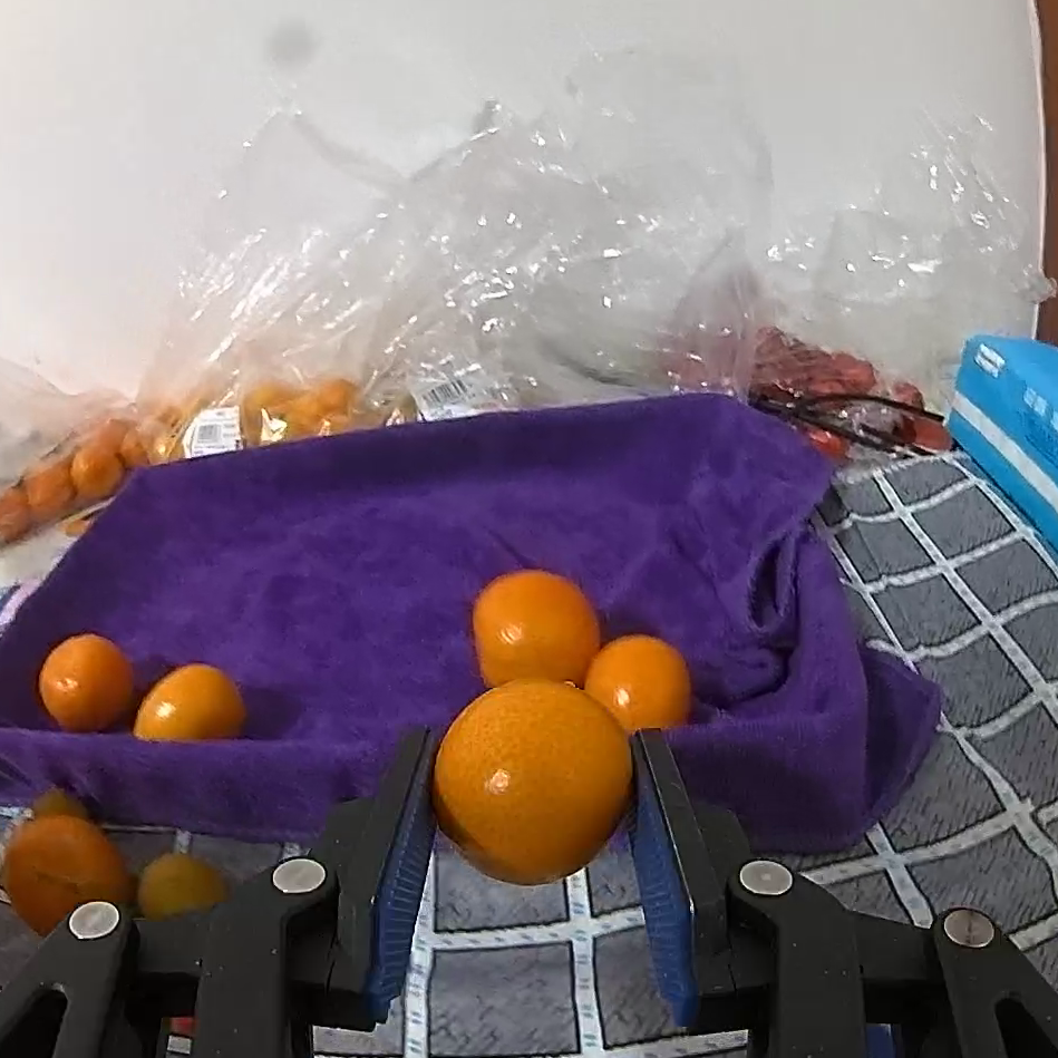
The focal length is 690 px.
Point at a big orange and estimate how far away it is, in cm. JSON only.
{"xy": [534, 767], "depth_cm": 9.7}
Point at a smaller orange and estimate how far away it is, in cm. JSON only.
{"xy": [83, 681], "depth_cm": 21.7}
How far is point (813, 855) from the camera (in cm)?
16.0
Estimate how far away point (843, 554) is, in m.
0.261
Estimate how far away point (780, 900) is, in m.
0.074
